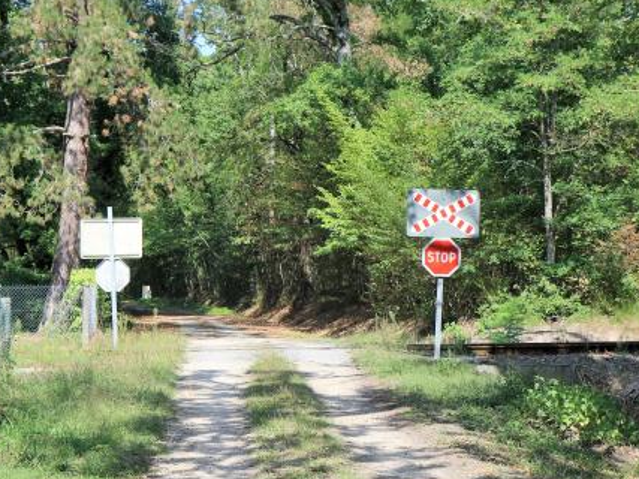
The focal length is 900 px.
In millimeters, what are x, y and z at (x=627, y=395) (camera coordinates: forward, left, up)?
(14129, -4759, -2422)

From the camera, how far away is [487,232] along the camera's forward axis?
25.3m

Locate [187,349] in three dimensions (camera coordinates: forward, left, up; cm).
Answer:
(2300, 340, -284)

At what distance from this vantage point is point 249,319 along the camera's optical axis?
166ft

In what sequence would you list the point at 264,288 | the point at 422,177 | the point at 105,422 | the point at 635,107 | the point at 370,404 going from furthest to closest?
1. the point at 264,288
2. the point at 422,177
3. the point at 635,107
4. the point at 370,404
5. the point at 105,422

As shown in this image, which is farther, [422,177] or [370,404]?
[422,177]

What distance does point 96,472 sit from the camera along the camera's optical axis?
867cm

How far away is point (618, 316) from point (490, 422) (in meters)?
14.0

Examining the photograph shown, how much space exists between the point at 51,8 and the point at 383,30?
14.1 m

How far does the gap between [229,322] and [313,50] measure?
15391mm

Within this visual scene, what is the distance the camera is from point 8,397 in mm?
11545

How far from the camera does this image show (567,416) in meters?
11.2

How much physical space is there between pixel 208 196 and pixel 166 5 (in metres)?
28.3

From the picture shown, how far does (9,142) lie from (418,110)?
490 inches

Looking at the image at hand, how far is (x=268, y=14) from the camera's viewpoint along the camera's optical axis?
2855 centimetres

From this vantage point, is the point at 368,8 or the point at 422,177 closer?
the point at 422,177

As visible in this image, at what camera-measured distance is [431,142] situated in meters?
26.9

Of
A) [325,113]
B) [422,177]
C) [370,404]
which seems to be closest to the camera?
[370,404]

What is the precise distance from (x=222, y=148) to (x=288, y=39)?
6.54 meters

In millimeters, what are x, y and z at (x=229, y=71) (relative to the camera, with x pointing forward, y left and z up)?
(46772, 4676, 8749)

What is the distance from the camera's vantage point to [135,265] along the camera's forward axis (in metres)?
76.1

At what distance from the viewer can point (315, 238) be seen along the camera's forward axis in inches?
1556

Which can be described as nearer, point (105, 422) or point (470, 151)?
point (105, 422)
